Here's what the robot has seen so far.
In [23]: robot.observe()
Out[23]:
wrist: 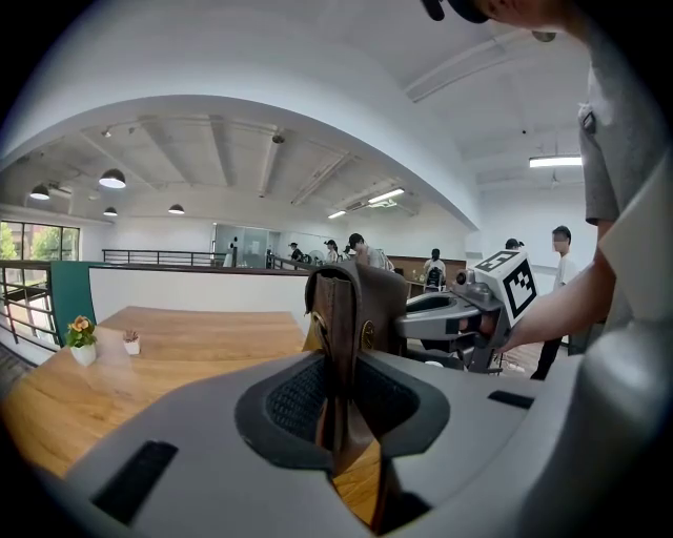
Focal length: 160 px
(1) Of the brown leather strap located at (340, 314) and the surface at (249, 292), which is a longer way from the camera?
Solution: the surface at (249, 292)
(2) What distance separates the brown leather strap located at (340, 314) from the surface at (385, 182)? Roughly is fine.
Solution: roughly 471 cm
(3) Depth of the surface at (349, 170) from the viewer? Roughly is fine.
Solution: roughly 373 cm
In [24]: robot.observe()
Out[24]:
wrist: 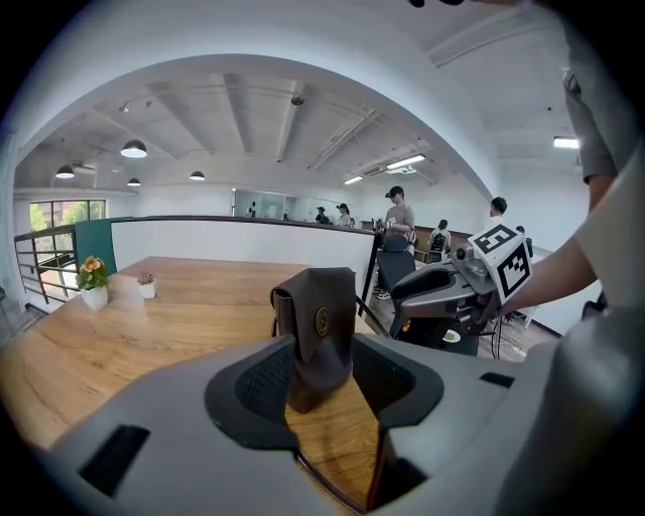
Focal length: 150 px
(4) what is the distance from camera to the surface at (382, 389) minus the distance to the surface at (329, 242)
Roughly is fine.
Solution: roughly -92 cm
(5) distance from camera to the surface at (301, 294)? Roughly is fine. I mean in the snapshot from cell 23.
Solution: roughly 104 cm
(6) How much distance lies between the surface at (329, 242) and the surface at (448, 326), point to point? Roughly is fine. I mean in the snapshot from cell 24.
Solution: roughly 83 cm
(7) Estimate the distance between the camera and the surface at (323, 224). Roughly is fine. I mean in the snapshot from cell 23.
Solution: roughly 616 cm
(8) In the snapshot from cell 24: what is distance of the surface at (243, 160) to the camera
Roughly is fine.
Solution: roughly 470 cm
